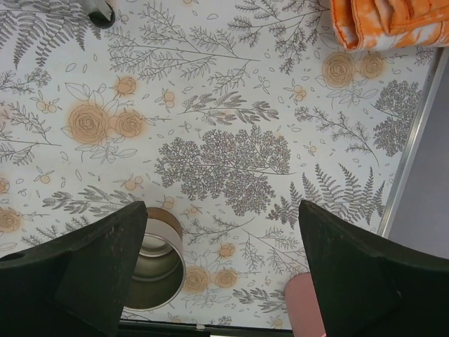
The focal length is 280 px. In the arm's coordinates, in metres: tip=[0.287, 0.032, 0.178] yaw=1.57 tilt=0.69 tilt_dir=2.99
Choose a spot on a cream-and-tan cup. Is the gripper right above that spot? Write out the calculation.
Cream-and-tan cup: pixel (159, 272)
Going straight down, the gripper lands at: (205, 160)
Error right in the image: about -0.051 m
Error up in the image: about -0.112 m
Image right, in the arm's axes = (cos(yaw), sin(yaw)) = (cos(1.57), sin(1.57)) = (0.001, 1.000)
Image up, in the arm's axes = (-sin(yaw), cos(yaw)) = (-1.000, 0.001)
Move = error right * image right + error up * image up = -0.051 * (0.001, 1.000) + (-0.112) * (-1.000, 0.001) = (0.112, -0.051) m
Target = tip + move = (0.287, 0.032) + (0.112, -0.051) = (0.399, -0.019) m
Distance to move = sqrt(0.112^2 + (-0.051)^2) = 0.123 m
Lined up (within 0.02 m)? 0.123 >= 0.02, so no
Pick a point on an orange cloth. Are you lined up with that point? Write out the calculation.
Orange cloth: pixel (379, 24)
Going straight down, the gripper lands at: (205, 160)
Error right in the image: about 0.154 m
Error up in the image: about 0.130 m
Image right, in the arm's axes = (cos(yaw), sin(yaw)) = (cos(1.57), sin(1.57)) = (0.001, 1.000)
Image up, in the arm's axes = (-sin(yaw), cos(yaw)) = (-1.000, 0.001)
Move = error right * image right + error up * image up = 0.154 * (0.001, 1.000) + 0.130 * (-1.000, 0.001) = (-0.130, 0.154) m
Target = tip + move = (0.287, 0.032) + (-0.130, 0.154) = (0.157, 0.186) m
Distance to move = sqrt((-0.130)^2 + 0.154^2) = 0.202 m
Lined up (within 0.02 m)? 0.202 >= 0.02, so no
